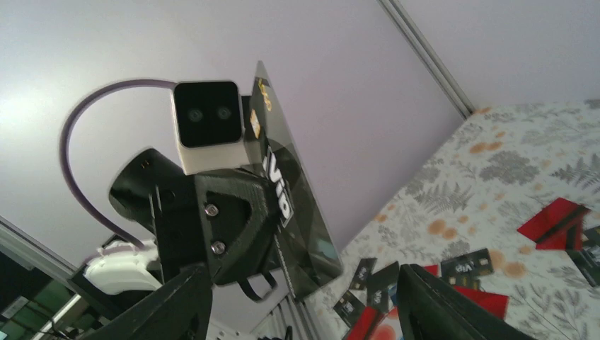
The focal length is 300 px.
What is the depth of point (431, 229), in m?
0.642
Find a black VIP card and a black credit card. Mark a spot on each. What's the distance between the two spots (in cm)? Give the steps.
Black VIP card: at (367, 262), depth ≈ 71.2 cm
Black credit card: at (349, 307), depth ≈ 64.8 cm
Gap in the image plane ≈ 9.5 cm
Depth gap = 71.2 - 64.8 = 6.4 cm
Straight-line distance = √(gap in the image plane² + depth gap²) = √(9.5² + 6.4²) = 11.5 cm
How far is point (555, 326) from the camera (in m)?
0.374
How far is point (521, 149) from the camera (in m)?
0.621
